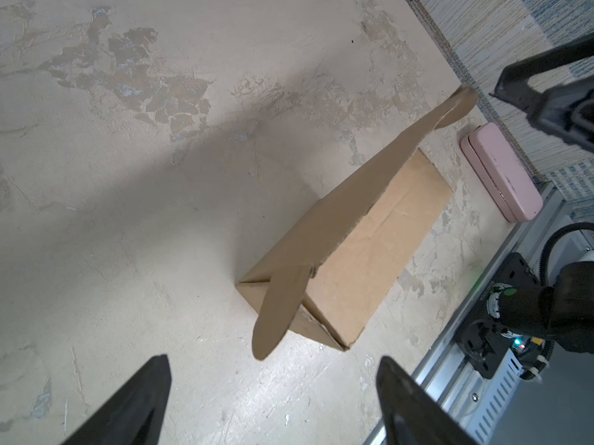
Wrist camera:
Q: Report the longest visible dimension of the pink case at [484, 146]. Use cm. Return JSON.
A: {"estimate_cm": 16.4}
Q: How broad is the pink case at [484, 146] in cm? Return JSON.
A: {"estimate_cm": 6.8}
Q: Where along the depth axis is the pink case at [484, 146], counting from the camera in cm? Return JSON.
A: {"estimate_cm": 42.4}
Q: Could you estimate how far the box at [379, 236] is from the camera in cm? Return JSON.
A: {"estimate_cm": 16.7}
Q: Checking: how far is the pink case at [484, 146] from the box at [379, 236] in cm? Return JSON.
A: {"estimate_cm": 40.1}
